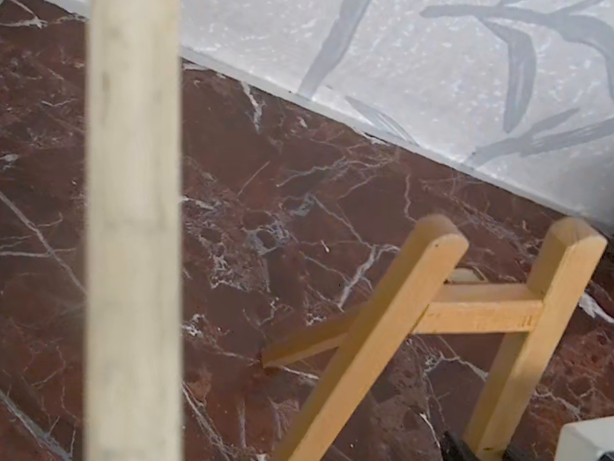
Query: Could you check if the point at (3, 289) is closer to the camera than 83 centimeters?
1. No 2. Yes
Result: 2. Yes
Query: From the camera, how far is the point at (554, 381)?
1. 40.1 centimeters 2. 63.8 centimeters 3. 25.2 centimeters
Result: 2. 63.8 centimeters
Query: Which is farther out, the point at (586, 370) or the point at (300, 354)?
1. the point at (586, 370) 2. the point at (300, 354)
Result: 1. the point at (586, 370)
